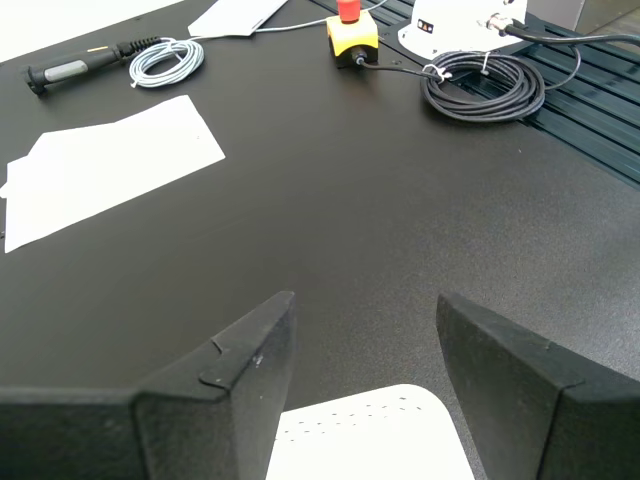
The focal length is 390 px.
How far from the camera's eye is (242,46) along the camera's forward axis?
2.592 feet

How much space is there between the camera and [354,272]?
0.405 meters

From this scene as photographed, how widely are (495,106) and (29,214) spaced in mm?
654

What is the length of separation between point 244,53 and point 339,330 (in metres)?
0.634

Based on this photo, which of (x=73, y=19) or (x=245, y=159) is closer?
(x=245, y=159)

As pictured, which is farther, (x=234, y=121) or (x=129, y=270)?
(x=234, y=121)

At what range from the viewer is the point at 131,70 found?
2.436ft

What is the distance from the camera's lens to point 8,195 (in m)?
0.565

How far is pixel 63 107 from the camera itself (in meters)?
0.720

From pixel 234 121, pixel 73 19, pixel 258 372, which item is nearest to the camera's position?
pixel 258 372

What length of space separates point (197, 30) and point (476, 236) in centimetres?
75.4

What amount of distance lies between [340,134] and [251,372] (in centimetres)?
52.3

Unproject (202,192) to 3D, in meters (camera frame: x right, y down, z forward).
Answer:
(-0.168, -0.064, 0.516)

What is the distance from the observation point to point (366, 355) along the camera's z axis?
347 mm

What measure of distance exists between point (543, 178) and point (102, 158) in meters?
0.618

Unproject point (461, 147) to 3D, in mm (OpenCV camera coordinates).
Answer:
(172, -122, 507)

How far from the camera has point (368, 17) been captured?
2.160ft

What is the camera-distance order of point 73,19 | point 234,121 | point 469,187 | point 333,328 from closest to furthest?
point 333,328
point 469,187
point 234,121
point 73,19

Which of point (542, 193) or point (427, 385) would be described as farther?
point (542, 193)

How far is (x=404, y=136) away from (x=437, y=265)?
0.719 ft

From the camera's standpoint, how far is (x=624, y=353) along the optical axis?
31.9cm

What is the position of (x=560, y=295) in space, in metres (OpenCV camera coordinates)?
(0.214, 0.051, 0.358)

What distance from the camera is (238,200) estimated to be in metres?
0.497
